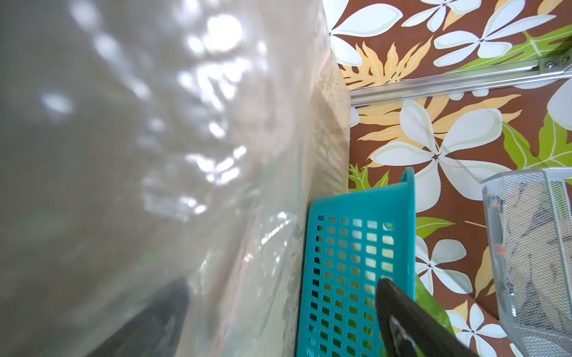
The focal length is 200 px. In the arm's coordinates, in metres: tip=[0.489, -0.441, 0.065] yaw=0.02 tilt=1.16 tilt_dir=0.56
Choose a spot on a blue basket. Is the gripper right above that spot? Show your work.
Blue basket: pixel (349, 247)
Spot straight below the gripper: (212, 269)
Gap right in the picture ≈ 0.121 m
Gap up in the picture ≈ -0.013 m (measured parallel to the ground, though from here the point appears above the landing spot)
Picture right, in the arm's axes = (cos(yaw), sin(yaw)) = (cos(0.02), sin(0.02)) = (1.000, 0.020)
Picture up, in the arm's axes = (-sin(yaw), cos(yaw)) = (-0.020, 1.000)
Move = gap right × picture right + gap up × picture up = 0.121 × (1.000, 0.020) + (-0.013) × (-0.020, 1.000) = (0.121, -0.011) m
Target = tip + move = (0.489, -0.441) + (0.121, -0.011) = (0.610, -0.452) m
Distance to move = √(0.121² + (-0.011)²) = 0.121 m
Lined up (within 0.02 m)? 0.121 ≥ 0.02, so no
